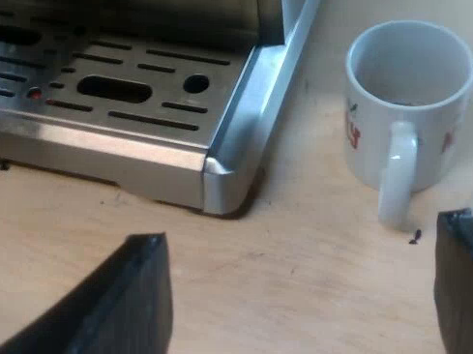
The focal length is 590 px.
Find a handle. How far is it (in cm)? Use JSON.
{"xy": [398, 175], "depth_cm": 35.4}
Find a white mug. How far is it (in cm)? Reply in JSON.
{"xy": [408, 68], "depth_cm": 42.8}
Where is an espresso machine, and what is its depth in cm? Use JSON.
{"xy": [144, 15], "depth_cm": 46.8}
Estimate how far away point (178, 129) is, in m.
0.400
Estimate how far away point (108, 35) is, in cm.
46.4
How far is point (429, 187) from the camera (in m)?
0.431
